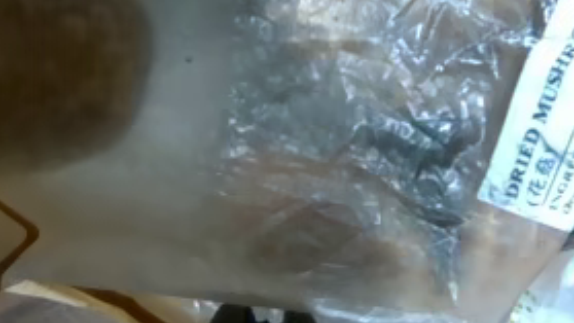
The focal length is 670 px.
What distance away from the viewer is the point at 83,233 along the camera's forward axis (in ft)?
0.318

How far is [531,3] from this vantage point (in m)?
0.086

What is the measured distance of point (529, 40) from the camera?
0.288 ft

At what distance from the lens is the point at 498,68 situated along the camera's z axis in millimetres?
90
